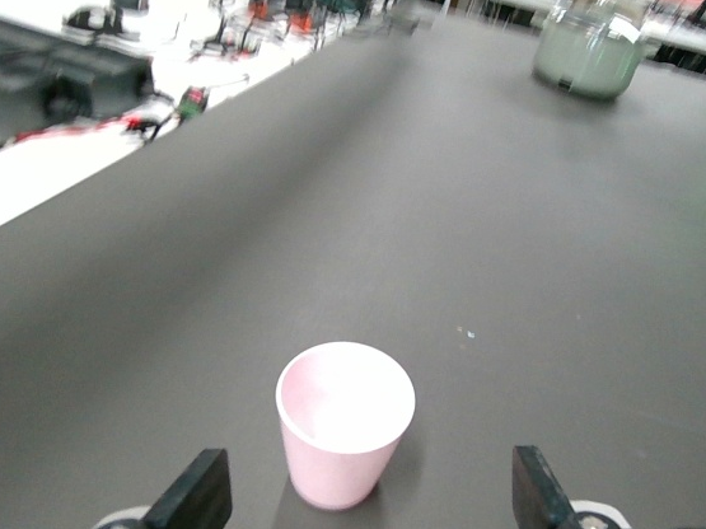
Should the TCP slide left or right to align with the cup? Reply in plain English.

The answer is left.

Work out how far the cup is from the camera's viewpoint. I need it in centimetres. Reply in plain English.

I'd say 31.3 centimetres.

